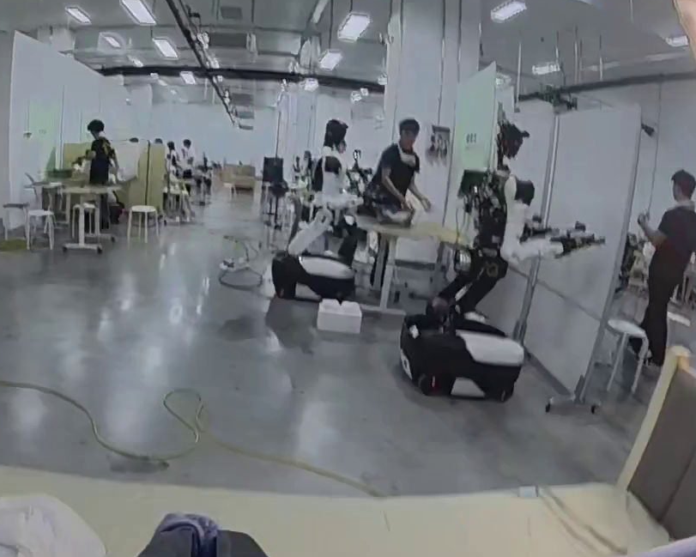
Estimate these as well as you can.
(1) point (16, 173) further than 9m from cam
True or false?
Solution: False
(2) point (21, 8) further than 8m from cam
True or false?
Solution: False
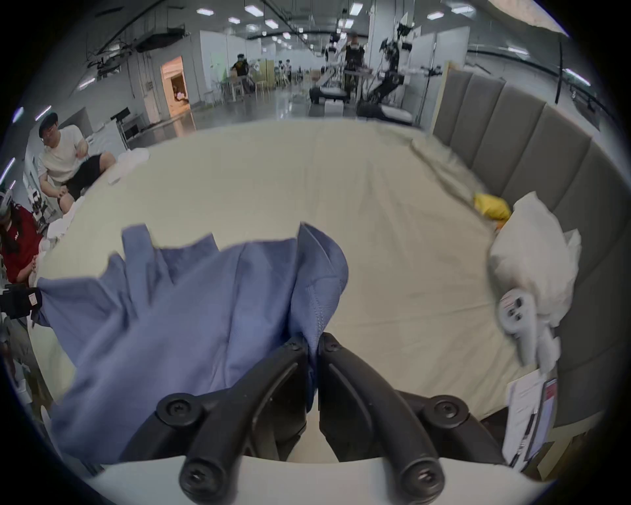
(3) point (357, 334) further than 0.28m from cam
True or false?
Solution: False
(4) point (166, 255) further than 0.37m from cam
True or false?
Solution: False
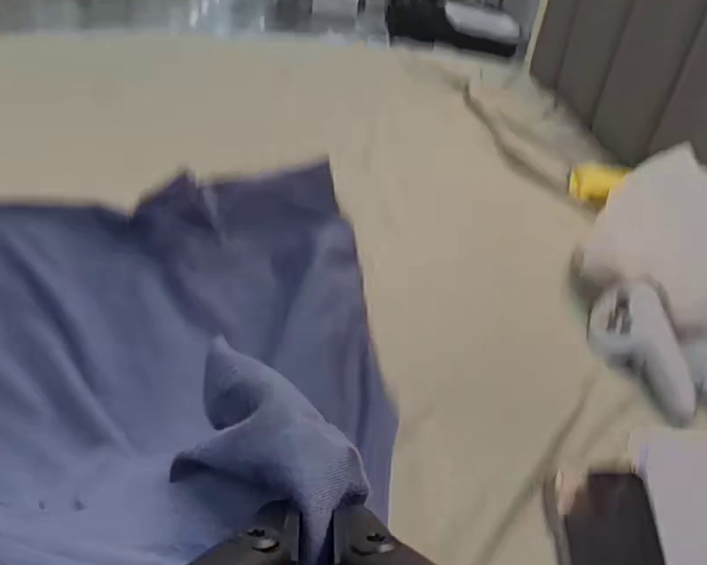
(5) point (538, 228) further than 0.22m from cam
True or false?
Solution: True
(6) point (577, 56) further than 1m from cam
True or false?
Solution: False
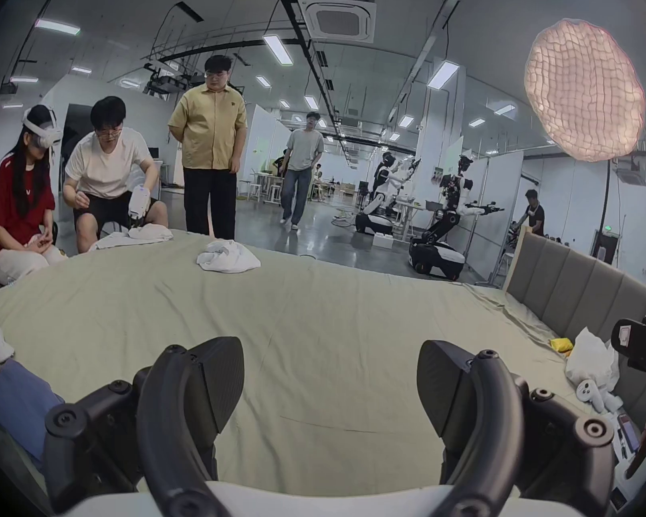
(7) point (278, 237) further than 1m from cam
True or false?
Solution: True
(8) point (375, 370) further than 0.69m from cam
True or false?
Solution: False
